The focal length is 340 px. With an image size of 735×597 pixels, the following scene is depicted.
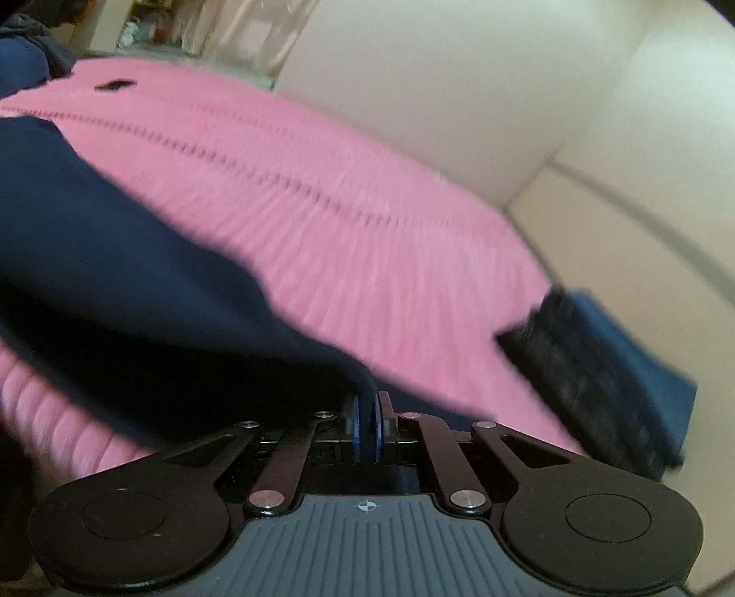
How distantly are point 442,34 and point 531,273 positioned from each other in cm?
94.4

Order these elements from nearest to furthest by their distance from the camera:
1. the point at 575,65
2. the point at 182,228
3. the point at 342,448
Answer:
the point at 342,448, the point at 182,228, the point at 575,65

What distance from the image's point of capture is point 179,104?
0.655 m

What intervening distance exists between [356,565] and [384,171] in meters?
0.932

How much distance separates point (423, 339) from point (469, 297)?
168mm

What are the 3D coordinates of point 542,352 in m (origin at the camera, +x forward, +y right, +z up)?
(0.383, 0.210, -0.047)

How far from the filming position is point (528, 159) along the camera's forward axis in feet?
3.763

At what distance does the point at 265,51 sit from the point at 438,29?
0.929 m

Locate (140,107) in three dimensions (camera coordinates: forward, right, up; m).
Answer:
(0.552, -0.538, 0.483)

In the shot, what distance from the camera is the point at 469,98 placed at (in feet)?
3.468

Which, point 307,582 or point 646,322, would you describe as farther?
point 646,322

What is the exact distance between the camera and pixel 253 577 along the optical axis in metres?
0.036

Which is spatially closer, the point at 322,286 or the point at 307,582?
the point at 307,582

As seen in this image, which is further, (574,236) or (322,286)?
(574,236)

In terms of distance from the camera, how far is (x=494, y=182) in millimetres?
1226

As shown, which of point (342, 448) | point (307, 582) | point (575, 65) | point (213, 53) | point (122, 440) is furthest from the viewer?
point (213, 53)

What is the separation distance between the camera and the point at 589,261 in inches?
31.62

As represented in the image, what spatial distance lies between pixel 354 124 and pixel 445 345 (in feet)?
3.818

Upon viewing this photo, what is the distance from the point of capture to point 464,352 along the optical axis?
0.383 metres

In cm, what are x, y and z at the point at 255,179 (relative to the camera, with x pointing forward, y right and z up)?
(48.6, -18.1, 21.1)

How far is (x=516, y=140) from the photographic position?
1.113 m

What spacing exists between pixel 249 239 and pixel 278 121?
701mm

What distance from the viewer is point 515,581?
3.5 cm
